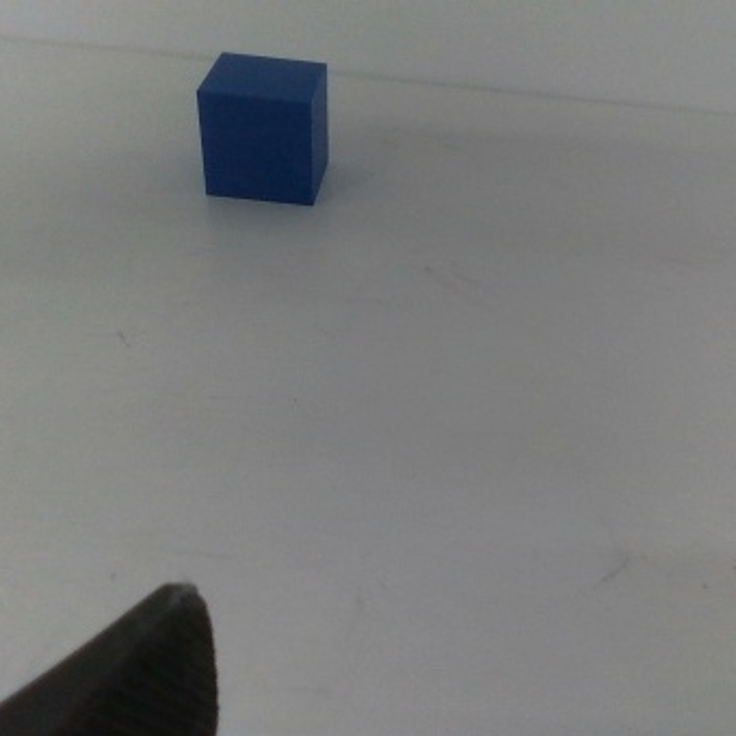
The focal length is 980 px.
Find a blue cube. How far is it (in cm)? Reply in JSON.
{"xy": [263, 94], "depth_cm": 44.2}
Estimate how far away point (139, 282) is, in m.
0.411
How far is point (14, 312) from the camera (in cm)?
38.5
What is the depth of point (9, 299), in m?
0.392
